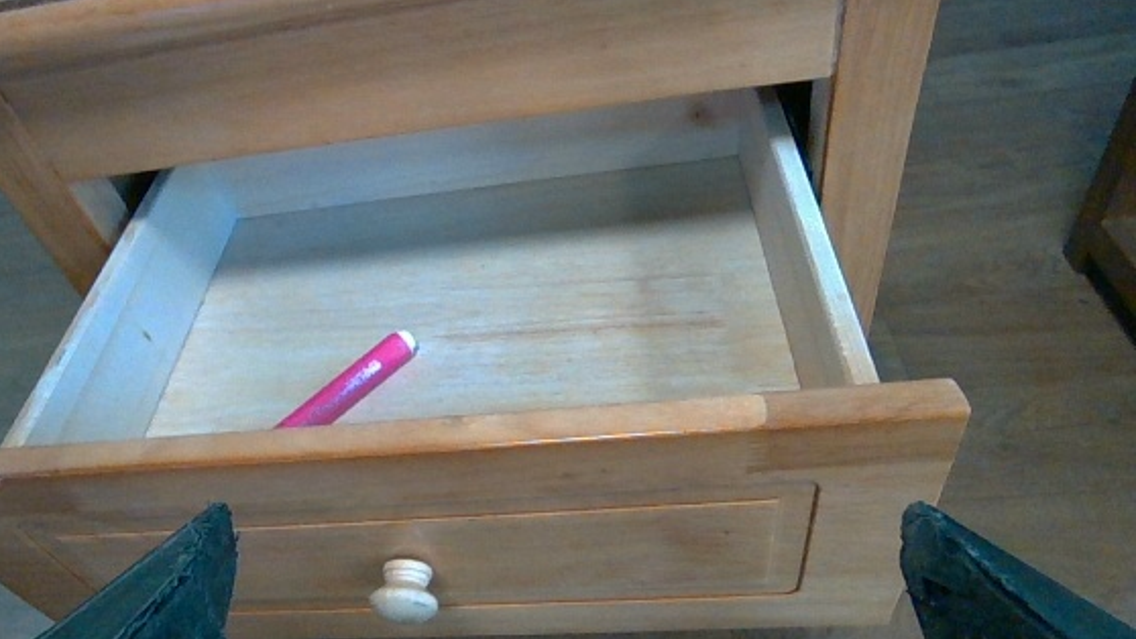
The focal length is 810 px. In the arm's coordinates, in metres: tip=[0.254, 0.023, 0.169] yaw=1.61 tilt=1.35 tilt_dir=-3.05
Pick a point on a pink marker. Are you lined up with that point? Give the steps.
Pink marker: pixel (349, 381)
Spot straight below the gripper: below the picture
Offset right in the picture ≈ -0.122 m
Offset up in the picture ≈ 0.229 m
Picture right, in the arm's axes = (cos(yaw), sin(yaw)) = (cos(1.61), sin(1.61)) = (-0.039, 0.999)
Picture up, in the arm's axes = (-sin(yaw), cos(yaw)) = (-0.999, -0.039)
Move = offset right · picture right + offset up · picture up = -0.122 · (-0.039, 0.999) + 0.229 · (-0.999, -0.039) = (-0.224, -0.131) m
New position = tip + move = (0.254, 0.023) + (-0.224, -0.131) = (0.030, -0.108) m
Length of the move = √((-0.224)² + (-0.131)²) = 0.259 m
Lined up (within 0.02 m)? 0.259 ≥ 0.02, so no
